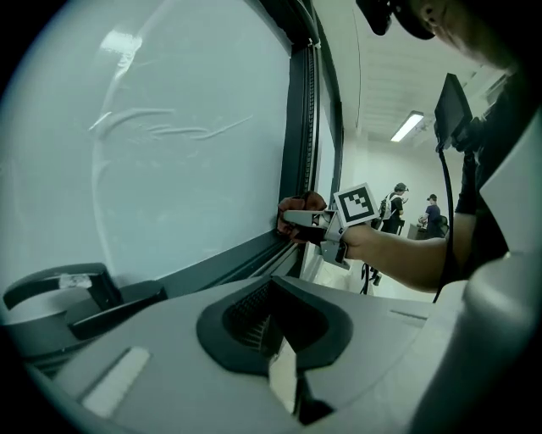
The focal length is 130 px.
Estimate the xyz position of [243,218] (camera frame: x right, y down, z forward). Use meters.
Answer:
(-0.062, 0.006, 0.274)

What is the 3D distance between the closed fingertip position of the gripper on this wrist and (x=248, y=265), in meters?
0.121

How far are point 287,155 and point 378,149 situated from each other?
12.813ft

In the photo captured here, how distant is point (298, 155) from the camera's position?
0.350 meters

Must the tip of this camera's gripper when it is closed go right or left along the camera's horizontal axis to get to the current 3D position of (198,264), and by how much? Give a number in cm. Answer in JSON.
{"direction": "left", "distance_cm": 12.9}

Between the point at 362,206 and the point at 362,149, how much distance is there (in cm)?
379.0

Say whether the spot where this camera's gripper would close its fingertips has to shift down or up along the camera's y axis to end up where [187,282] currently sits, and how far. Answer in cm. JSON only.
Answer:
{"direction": "down", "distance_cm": 3.9}

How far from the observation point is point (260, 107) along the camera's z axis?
0.244 metres

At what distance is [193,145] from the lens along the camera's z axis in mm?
150

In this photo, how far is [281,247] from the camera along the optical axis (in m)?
0.305

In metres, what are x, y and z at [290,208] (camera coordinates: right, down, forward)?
(0.044, -0.015, 0.291)

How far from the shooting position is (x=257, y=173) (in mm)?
286

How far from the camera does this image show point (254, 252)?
26.0cm

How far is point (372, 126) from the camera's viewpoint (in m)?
2.292

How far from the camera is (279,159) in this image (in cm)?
36.5

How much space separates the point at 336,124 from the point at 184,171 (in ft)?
8.091

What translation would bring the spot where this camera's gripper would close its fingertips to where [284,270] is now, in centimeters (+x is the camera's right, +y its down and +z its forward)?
(2.9, 10.3, 23.3)

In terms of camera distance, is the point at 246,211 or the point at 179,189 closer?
the point at 179,189

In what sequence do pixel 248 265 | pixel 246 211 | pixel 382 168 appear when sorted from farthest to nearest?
pixel 382 168, pixel 246 211, pixel 248 265

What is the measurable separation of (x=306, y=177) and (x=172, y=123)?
33.3 centimetres

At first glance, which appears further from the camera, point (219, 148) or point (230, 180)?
point (230, 180)

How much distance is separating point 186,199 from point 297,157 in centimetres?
31.2

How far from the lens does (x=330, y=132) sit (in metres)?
1.249

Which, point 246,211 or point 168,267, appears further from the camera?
point 246,211

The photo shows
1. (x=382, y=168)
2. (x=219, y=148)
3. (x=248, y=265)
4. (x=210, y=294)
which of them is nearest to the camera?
(x=210, y=294)

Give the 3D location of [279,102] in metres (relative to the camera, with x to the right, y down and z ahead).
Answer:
(0.021, -0.331, 0.301)

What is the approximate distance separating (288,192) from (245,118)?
9.20 inches
